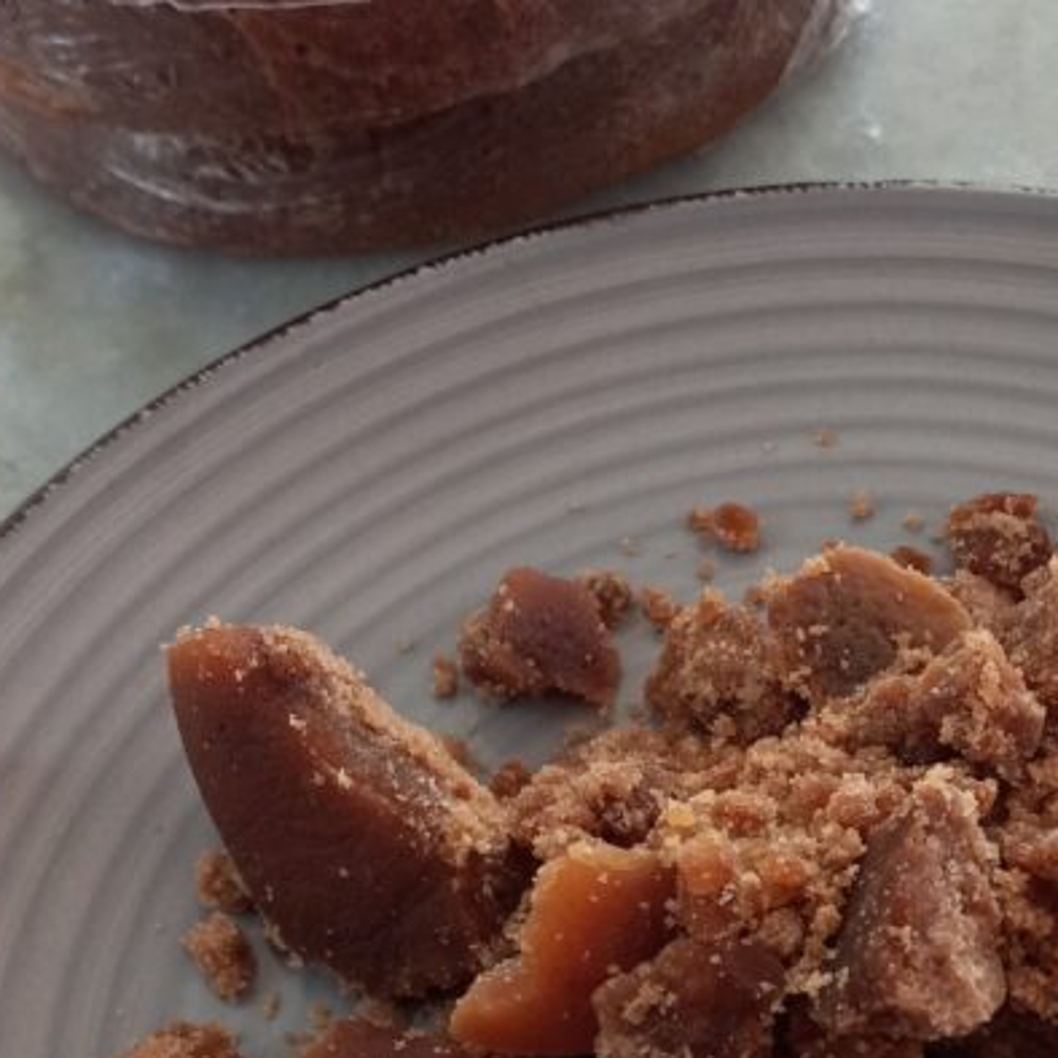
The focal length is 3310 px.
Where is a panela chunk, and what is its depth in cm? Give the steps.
Location: (342, 812)
Edge pixels: (194, 635), (471, 973)
Span in pixels = √((471 − 194)² + (973 − 635)²) = 437 px
Physical span ≈ 4.9 cm
Distance from the camera = focal length × physical span / span in pixels = 3310 × 4.9 / 437 = 37.1 cm
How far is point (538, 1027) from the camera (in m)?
0.354
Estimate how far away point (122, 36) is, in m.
0.418
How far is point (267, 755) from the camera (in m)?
0.368
